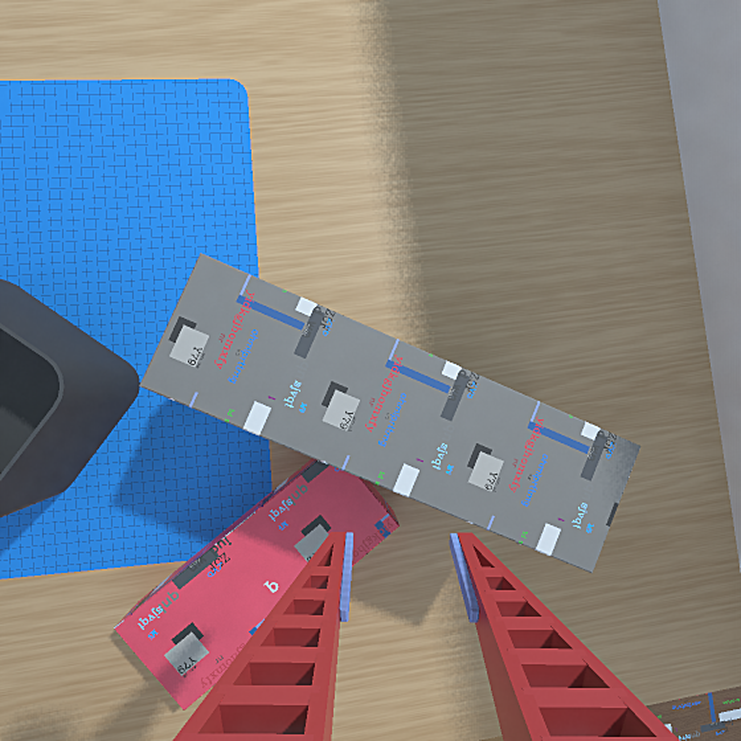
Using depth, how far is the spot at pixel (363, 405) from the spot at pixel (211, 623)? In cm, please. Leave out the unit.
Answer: 20.9
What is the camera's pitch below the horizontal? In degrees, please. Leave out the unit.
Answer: 86
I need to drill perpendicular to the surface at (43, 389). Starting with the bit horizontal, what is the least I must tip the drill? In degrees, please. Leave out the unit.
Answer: 90
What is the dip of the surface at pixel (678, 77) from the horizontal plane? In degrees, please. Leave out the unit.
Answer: 90
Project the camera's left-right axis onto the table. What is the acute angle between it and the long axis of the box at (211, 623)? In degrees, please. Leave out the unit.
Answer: 39
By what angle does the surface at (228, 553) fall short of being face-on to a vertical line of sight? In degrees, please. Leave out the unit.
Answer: 0
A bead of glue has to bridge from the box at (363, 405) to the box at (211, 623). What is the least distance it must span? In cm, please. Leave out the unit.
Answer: 0.6
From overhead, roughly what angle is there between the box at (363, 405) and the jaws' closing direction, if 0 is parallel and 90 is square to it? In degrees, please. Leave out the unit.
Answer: 23
